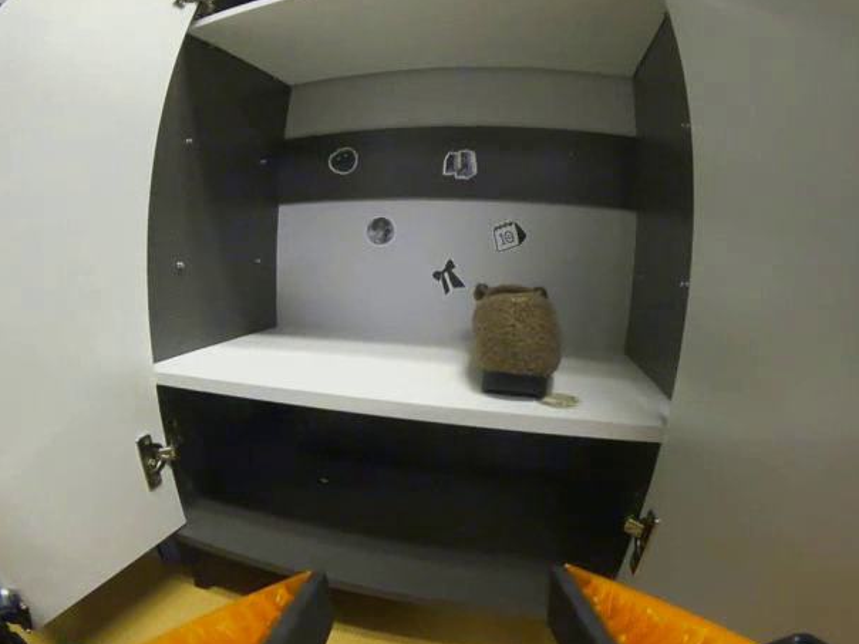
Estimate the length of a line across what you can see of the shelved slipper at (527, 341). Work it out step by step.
Real span ~ 7.1 cm
Opposite edges: (469, 338), (560, 344)
Apparent span = sqrt((560 - 469)**2 + (344 - 338)**2) = 91 px
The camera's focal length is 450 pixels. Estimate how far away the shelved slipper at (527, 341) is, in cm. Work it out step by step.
Depth = focal length * real span / apparent span = 450 * 7.1 / 91 = 35.1 cm
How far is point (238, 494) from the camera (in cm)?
50.3
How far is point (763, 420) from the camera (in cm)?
18.0
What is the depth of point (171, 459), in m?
0.408
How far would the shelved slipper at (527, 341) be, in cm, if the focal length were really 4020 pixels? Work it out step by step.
Depth = focal length * real span / apparent span = 4020 * 7.1 / 91 = 313.6 cm
